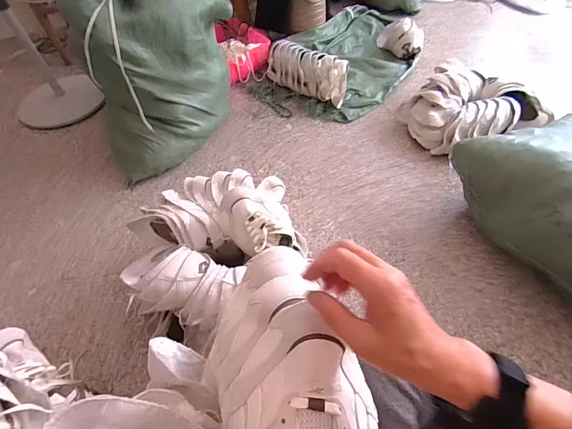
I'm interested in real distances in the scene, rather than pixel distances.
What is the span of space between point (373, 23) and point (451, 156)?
1.168 m

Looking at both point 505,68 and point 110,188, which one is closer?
point 110,188

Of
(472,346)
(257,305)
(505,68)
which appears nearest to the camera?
(472,346)

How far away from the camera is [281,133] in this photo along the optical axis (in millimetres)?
1418

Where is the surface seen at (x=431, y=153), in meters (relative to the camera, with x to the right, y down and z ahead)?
(0.533, -0.223, 1.283)

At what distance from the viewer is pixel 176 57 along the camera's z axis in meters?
1.108

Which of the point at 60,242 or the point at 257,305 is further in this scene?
the point at 60,242

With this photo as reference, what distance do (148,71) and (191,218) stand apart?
0.522 m

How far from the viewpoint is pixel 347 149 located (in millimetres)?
1339

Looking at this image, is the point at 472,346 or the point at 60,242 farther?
the point at 60,242

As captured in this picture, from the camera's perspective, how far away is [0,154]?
4.575ft

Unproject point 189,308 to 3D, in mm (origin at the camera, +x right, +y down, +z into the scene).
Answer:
(-203, 198, 766)

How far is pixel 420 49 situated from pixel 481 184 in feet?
3.193

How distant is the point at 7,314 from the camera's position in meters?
0.993

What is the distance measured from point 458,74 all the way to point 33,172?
1.614m

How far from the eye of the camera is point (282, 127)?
143.7cm

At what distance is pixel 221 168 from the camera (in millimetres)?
1321

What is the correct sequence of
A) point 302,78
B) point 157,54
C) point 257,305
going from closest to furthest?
point 257,305
point 157,54
point 302,78

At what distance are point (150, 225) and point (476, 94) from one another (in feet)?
4.283

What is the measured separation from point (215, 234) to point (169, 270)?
14.9cm

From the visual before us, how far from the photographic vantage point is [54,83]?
1.528 m

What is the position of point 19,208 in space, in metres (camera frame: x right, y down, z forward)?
(-0.882, -0.021, 1.229)

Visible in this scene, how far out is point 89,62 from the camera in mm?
1038
